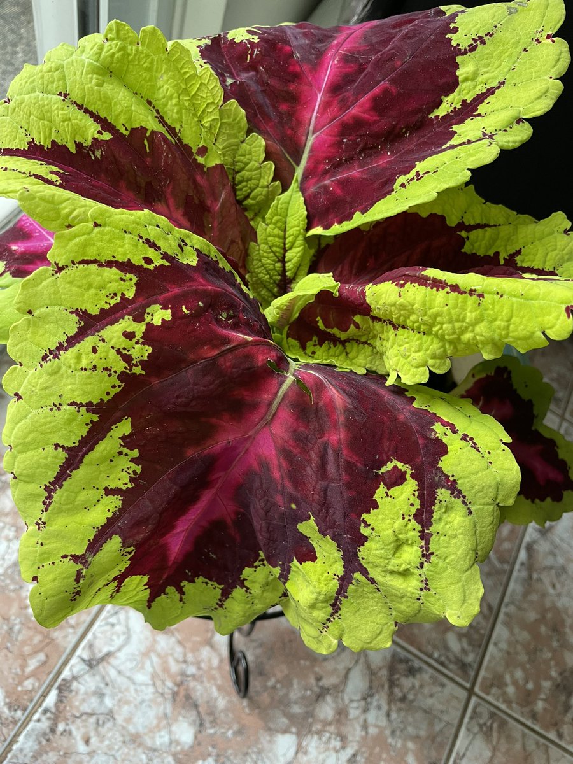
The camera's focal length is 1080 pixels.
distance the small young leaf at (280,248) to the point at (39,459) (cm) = 12
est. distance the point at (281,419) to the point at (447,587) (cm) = 8
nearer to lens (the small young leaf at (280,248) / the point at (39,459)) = point at (39,459)
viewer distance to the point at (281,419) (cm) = 38
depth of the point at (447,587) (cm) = 37
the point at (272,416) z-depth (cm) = 38
